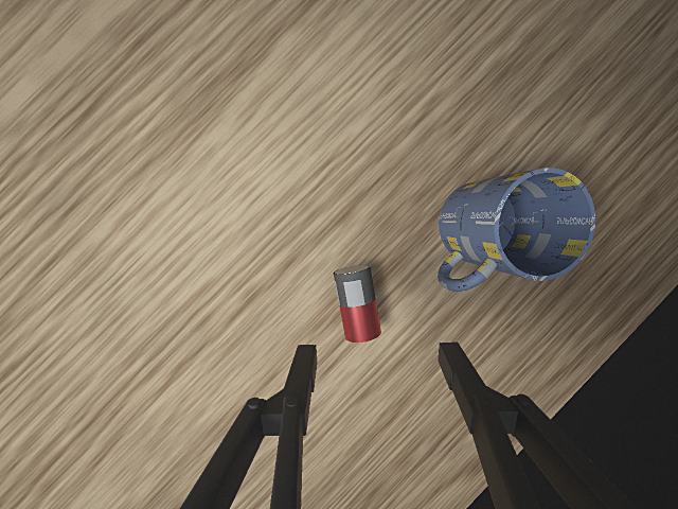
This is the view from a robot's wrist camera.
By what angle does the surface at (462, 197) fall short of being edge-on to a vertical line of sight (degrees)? 1
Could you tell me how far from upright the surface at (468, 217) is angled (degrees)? 0
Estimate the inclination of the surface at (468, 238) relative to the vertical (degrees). 1
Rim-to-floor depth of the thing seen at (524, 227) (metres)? 0.081
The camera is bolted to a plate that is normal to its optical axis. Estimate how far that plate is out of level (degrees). 11
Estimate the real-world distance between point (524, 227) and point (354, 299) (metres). 0.173
